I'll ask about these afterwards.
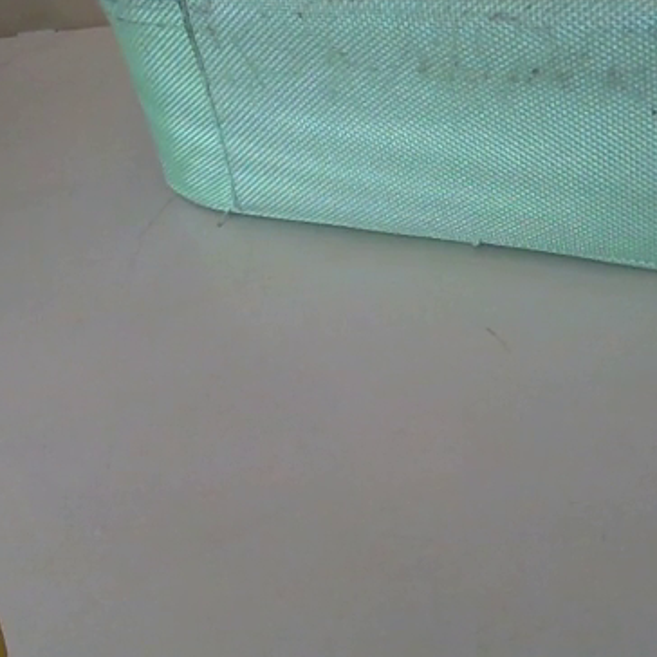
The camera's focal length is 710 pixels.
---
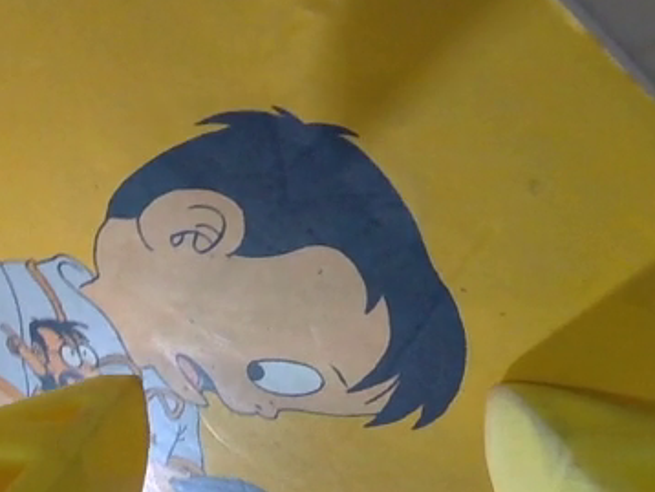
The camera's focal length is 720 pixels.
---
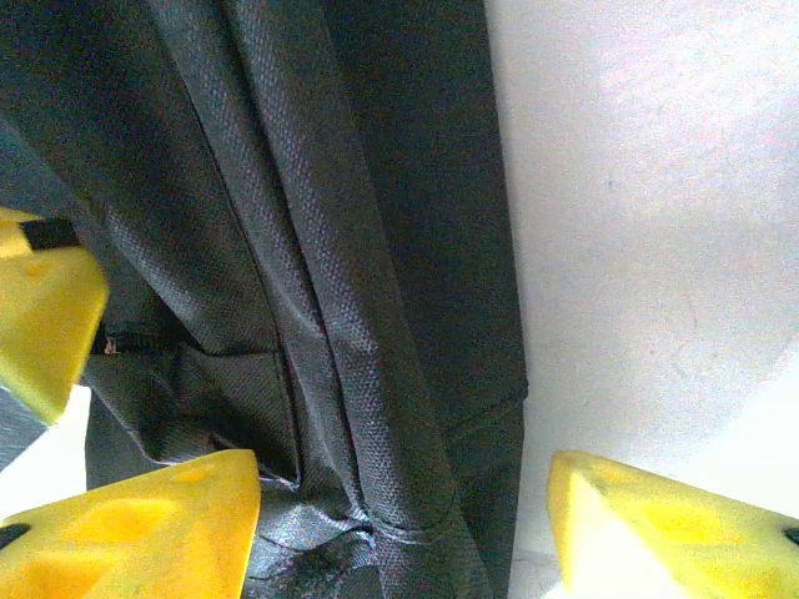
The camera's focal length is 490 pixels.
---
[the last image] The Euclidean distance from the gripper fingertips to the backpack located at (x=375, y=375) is two centimetres.
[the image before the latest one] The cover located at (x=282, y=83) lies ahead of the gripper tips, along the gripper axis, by one centimetre.
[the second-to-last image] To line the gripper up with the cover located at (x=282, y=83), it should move one centimetre left and four centimetres up.
